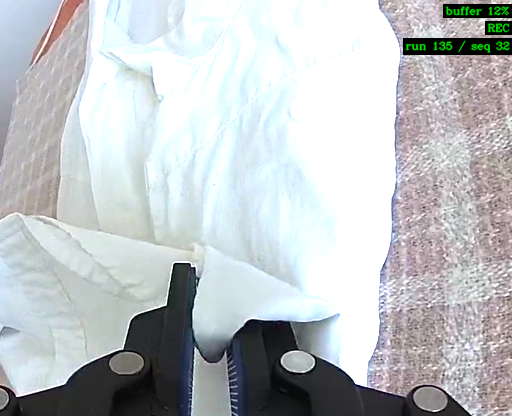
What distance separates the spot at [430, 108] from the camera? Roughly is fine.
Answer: Around 13cm.
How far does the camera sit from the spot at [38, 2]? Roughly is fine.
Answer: 65cm from the camera.
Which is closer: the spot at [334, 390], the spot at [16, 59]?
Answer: The spot at [334, 390] is nearer.
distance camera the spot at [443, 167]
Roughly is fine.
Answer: About 13cm from the camera.
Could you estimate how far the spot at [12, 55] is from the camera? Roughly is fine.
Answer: Its depth is about 79cm.
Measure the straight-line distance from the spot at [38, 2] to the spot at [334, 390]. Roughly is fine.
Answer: I get 81cm.
